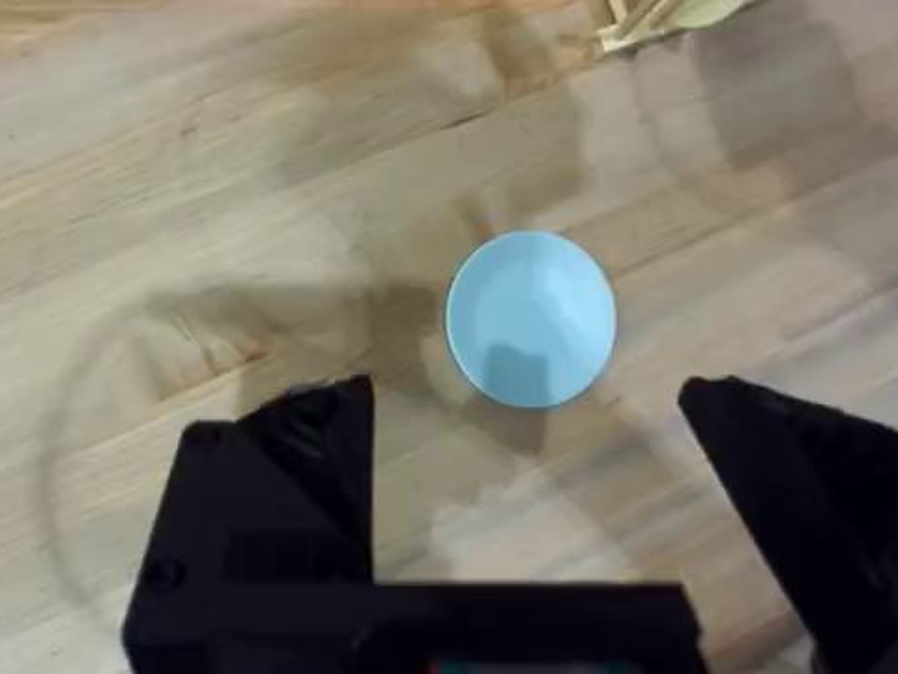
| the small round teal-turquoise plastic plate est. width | 11.4 centimeters |
